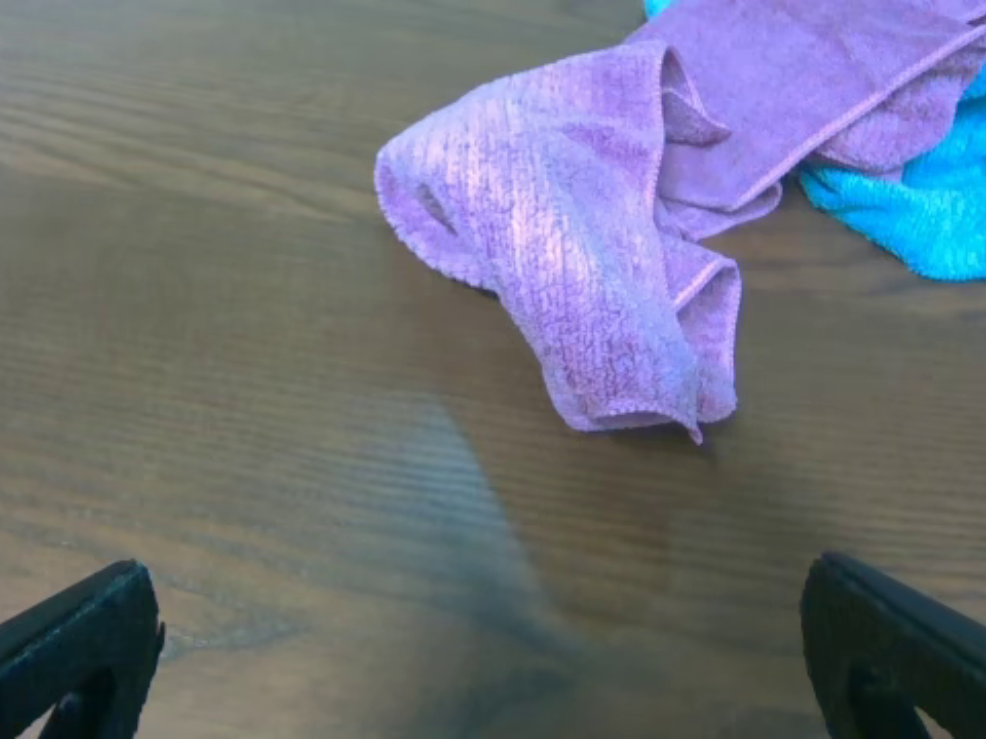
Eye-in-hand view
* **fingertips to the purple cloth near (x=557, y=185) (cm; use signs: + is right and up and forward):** 3.4, 2.8, 18.9
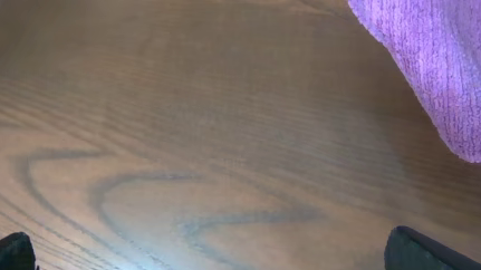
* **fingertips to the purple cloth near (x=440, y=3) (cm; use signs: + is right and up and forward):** 16.4, 4.5, 19.0
